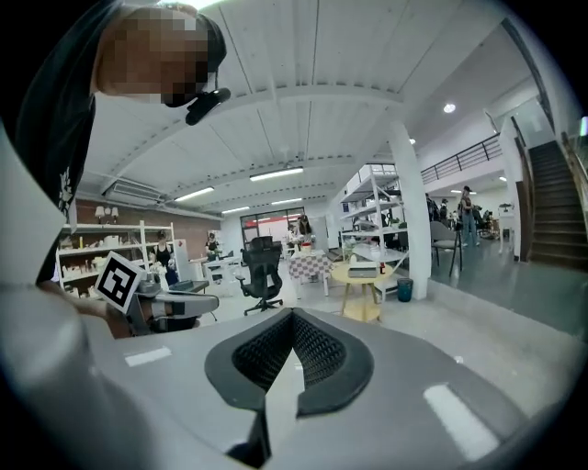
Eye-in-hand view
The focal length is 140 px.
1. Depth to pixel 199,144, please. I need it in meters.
1.82 meters
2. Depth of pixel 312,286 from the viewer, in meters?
2.85 meters
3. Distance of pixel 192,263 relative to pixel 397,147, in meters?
5.90 meters
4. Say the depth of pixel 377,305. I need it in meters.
1.31 meters
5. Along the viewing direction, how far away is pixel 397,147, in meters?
1.53 meters
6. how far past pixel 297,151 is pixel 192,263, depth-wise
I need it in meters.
1.36 meters
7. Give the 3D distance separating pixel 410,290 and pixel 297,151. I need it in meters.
3.20 meters
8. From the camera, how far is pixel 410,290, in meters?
1.53 meters
